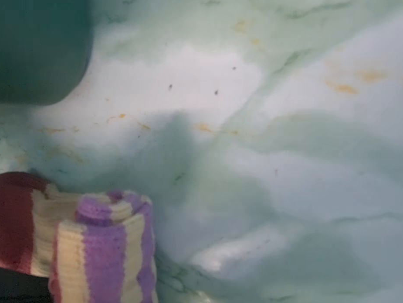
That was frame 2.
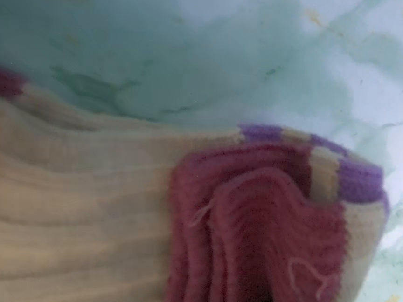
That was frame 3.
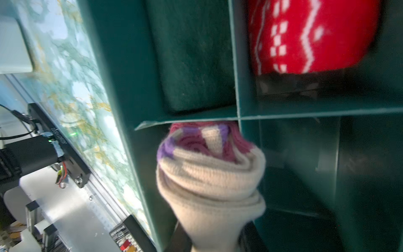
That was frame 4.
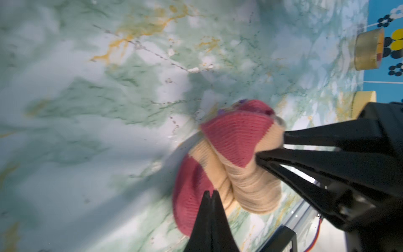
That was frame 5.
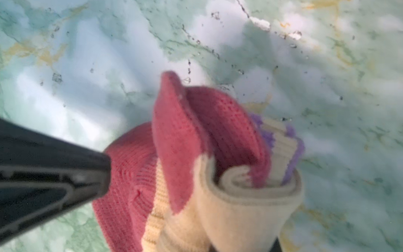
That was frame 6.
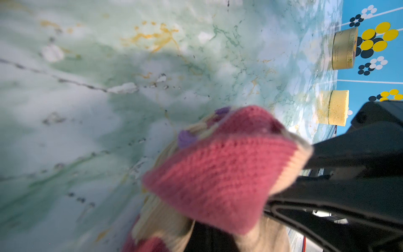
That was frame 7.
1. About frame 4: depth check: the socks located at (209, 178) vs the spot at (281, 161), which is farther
Seen from the camera, of the socks located at (209, 178) and the spot at (281, 161) the further one is the spot at (281, 161).
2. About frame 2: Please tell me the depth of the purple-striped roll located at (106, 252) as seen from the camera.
From the lens, the purple-striped roll located at (106, 252) is about 76 millimetres away.
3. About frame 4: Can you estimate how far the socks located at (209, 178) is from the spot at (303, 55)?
The socks located at (209, 178) lies at a distance from the spot at (303, 55) of about 64 millimetres.
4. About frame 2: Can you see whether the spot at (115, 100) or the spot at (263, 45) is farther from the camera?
Of the spot at (115, 100) and the spot at (263, 45), the one farther from the camera is the spot at (115, 100).
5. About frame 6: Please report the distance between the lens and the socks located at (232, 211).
From the lens, the socks located at (232, 211) is about 66 millimetres away.
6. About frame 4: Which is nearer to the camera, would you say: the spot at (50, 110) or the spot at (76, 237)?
Between the spot at (50, 110) and the spot at (76, 237), the one more in the foreground is the spot at (50, 110).
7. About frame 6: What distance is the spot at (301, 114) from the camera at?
The spot at (301, 114) sits 107 millimetres from the camera.
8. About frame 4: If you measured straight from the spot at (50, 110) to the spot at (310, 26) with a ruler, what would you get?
The 3D distance between the spot at (50, 110) and the spot at (310, 26) comes to 453 millimetres.
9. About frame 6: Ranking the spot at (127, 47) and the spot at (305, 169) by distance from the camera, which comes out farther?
Comparing the spot at (305, 169) and the spot at (127, 47), the more distant object is the spot at (127, 47).
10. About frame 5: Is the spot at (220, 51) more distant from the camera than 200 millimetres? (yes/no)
no
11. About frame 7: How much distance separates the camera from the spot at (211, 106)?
The estimated depth of the spot at (211, 106) from the camera is 96 millimetres.
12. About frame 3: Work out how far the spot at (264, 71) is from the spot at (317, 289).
As the crow flies, the spot at (264, 71) to the spot at (317, 289) is 55 millimetres.
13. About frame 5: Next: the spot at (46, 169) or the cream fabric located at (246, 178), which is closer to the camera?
Between the spot at (46, 169) and the cream fabric located at (246, 178), the lens is nearest to the spot at (46, 169).
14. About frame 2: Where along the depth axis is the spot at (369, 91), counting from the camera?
Seen from the camera, the spot at (369, 91) lies at a depth of 92 millimetres.
